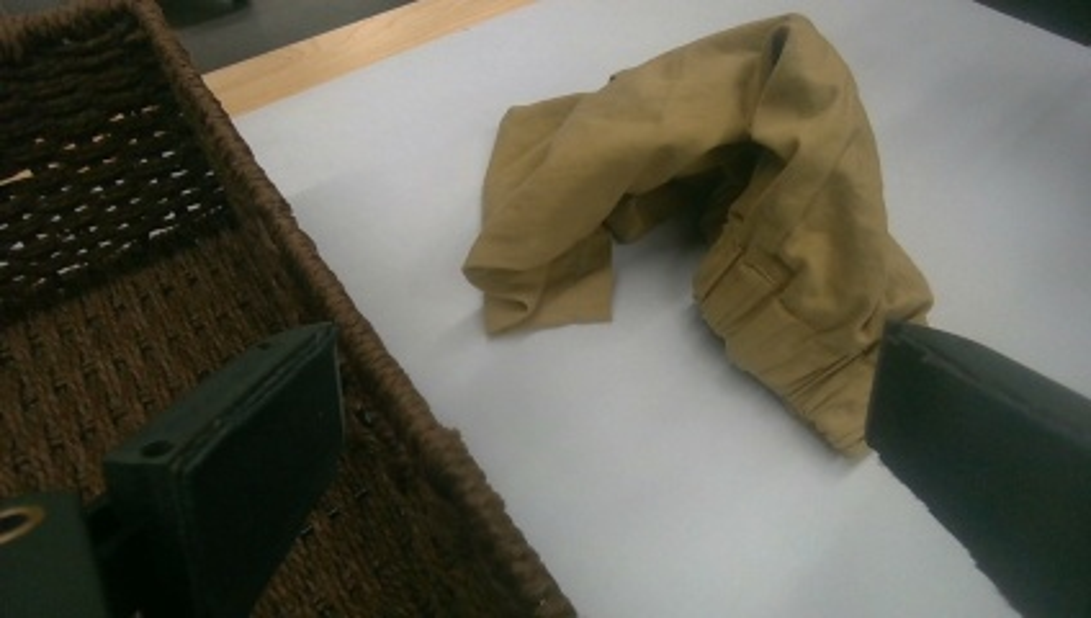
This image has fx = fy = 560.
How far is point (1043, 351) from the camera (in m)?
0.284
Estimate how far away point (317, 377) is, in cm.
8.3
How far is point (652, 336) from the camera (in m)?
0.281
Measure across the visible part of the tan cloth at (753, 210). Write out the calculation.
True span ≈ 23.2 cm
Endpoints: (503, 126), (913, 264)
Apparent span = √((913 − 503)² + (264 − 126)²) = 433 px
